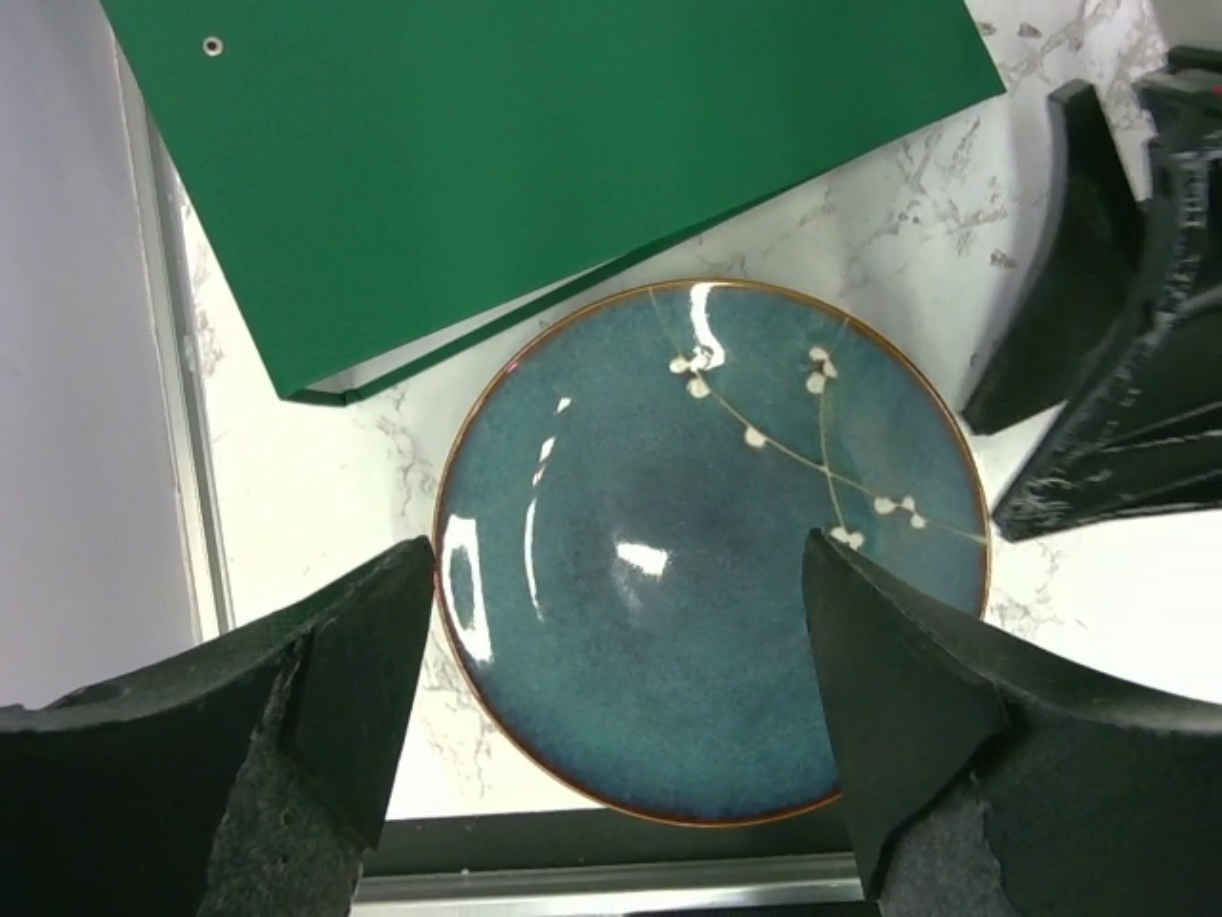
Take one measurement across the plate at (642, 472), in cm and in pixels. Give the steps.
True span ≈ 21.4 cm
Edge pixels: (531, 755), (869, 329)
Span in pixels = √((869 - 531)² + (755 - 329)²) = 544 px
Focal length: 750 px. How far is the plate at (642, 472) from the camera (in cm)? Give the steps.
Distance from the camera = focal length × true span / span in pixels = 750 × 21.4 / 544 = 29.5 cm
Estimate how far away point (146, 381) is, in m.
0.353
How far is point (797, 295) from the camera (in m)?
0.277
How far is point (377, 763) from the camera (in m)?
0.115
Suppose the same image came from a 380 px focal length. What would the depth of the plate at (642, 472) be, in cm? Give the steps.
Distance from the camera = focal length × true span / span in pixels = 380 × 21.4 / 544 = 14.9 cm
